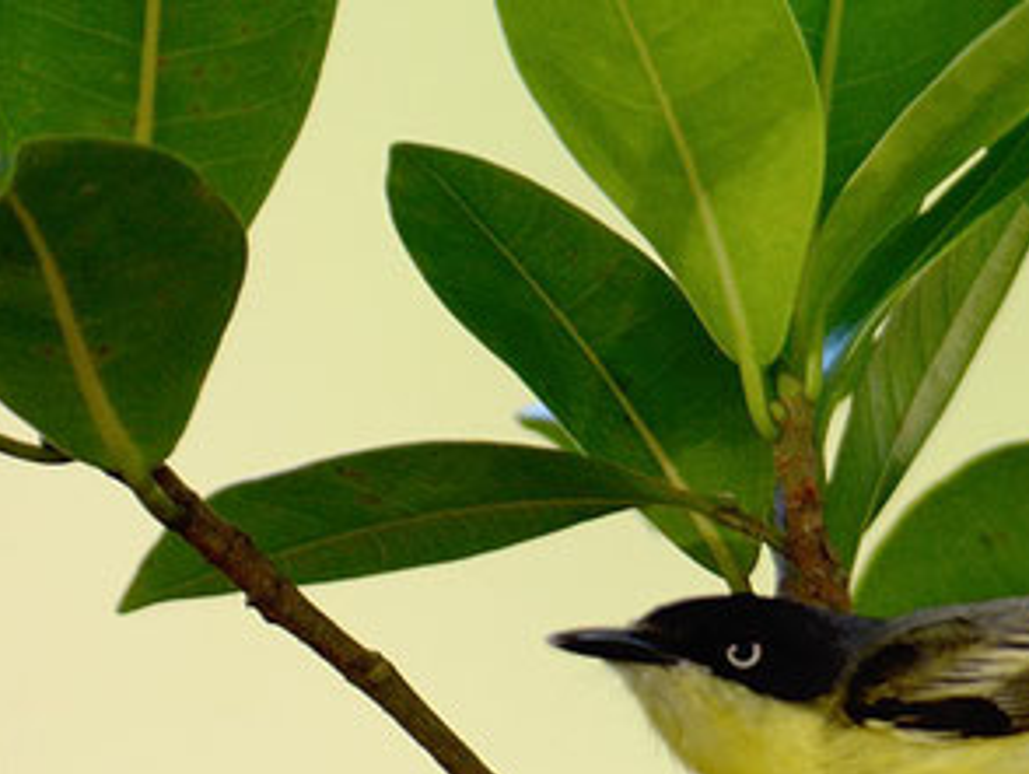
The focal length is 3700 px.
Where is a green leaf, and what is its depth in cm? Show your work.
Position in the image: (400, 513)
Opposite edges: (134, 576), (687, 499)
Span in pixels = √((687 − 134)² + (576 − 499)²) = 558 px
Real span ≈ 5.4 cm
Distance = focal length × real span ÷ span in pixels = 3700 × 5.4 ÷ 558 = 35.8 cm
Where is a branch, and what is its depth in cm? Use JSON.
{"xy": [435, 740], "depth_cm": 33.9}
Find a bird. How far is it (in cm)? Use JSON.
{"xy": [978, 726], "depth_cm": 42.9}
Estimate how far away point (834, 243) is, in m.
0.37
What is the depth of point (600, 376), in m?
0.38
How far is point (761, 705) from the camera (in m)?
0.45
